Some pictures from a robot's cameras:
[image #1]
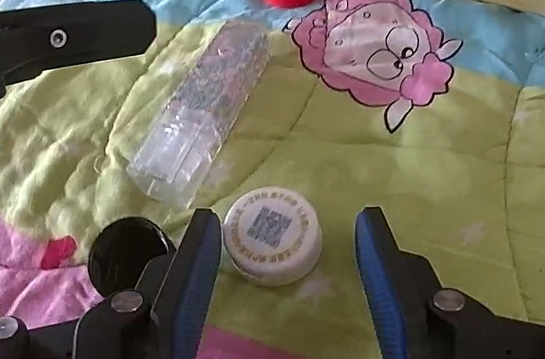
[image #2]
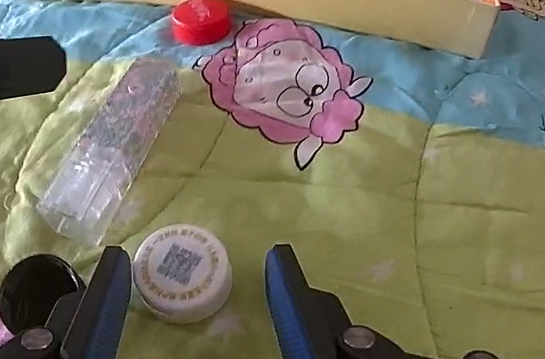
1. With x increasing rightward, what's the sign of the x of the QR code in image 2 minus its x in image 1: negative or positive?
negative
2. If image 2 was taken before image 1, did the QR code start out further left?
yes
